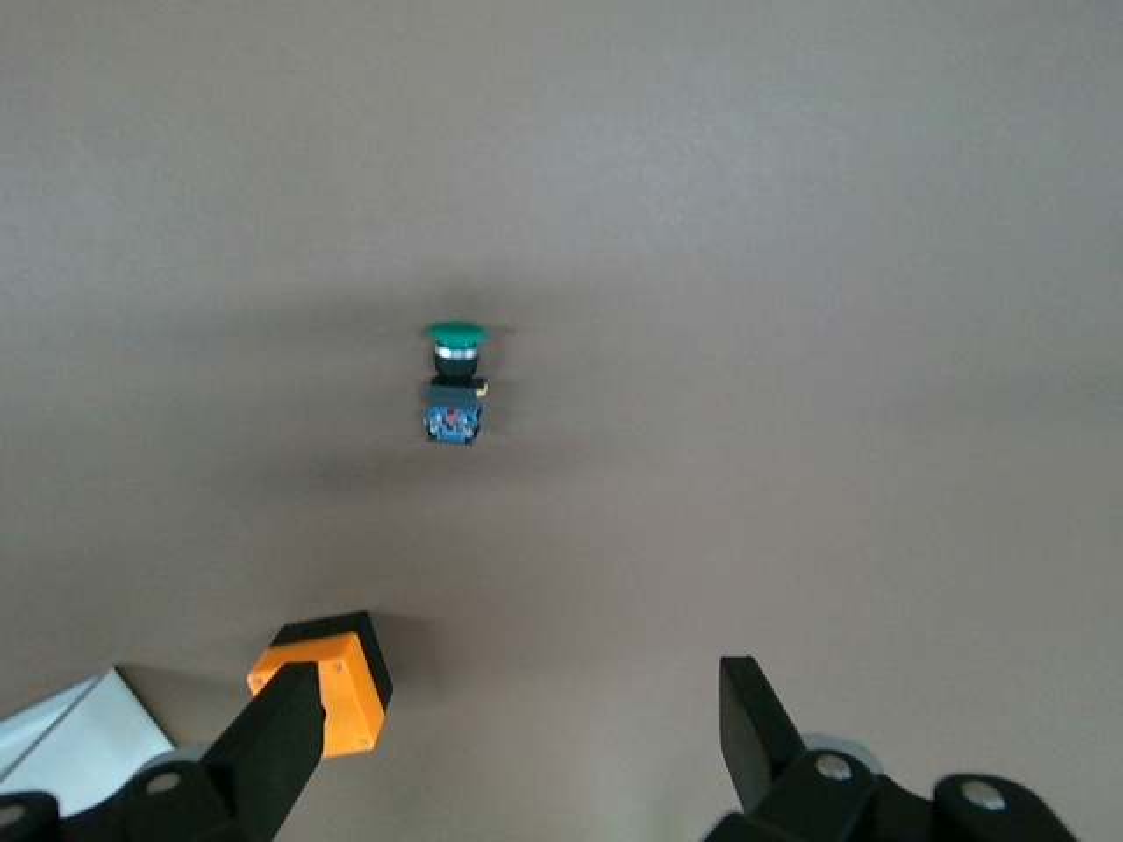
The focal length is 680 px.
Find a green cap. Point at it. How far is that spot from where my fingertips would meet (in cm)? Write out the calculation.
Where the fingertips would meet: pixel (520, 671), depth ≈ 16.4 cm
Green cap: pixel (453, 334), depth ≈ 43.7 cm
Forward = object depth - fingertip depth = 43.7 - 16.4 = 27.3 cm
Right of the fingertips ≈ -6.1 cm
Down from the fingertips ≈ -11.7 cm
Total distance = sqrt(forward^2 + right^2 + down^2) = sqrt(27.3^2 + (-6.1)^2 + (-11.7)^2) = 30.3 cm
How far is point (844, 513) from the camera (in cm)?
50.4
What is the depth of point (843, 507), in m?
0.503
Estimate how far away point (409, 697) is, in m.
0.547
